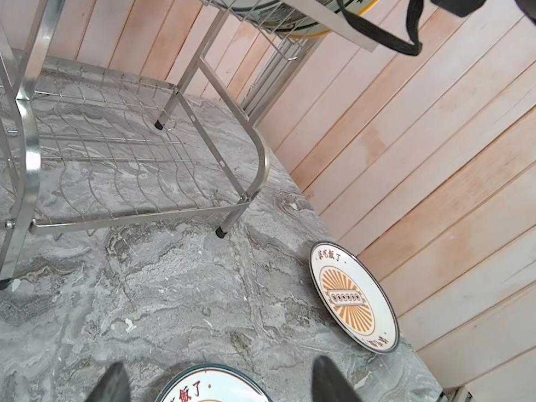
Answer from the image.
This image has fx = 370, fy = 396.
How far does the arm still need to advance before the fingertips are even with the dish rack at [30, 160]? Approx. 18.6 centimeters.
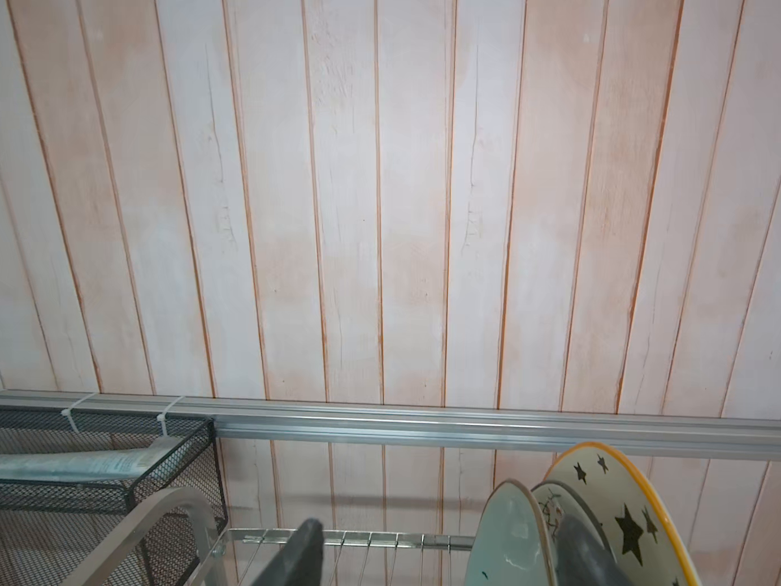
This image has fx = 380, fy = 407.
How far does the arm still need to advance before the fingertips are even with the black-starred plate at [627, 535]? Approx. 7.0 centimeters.
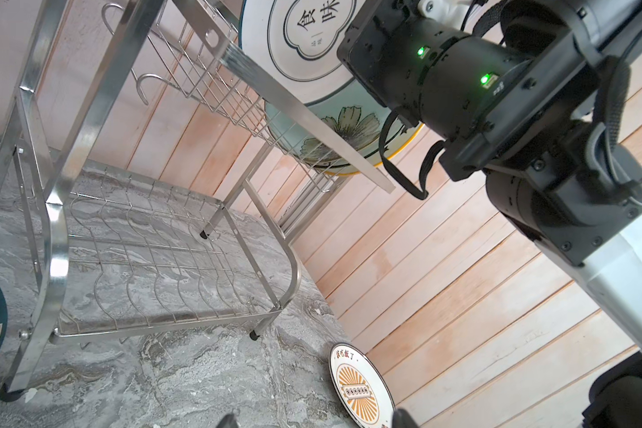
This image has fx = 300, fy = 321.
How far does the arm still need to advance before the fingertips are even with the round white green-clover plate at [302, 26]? Approx. 32.0 centimeters.
